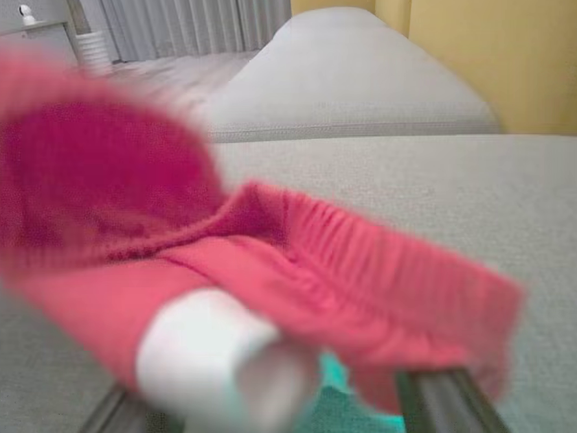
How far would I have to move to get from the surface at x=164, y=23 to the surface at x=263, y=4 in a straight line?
1.050 m
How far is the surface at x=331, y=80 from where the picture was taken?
0.638 m
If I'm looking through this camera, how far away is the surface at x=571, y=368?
0.135 m
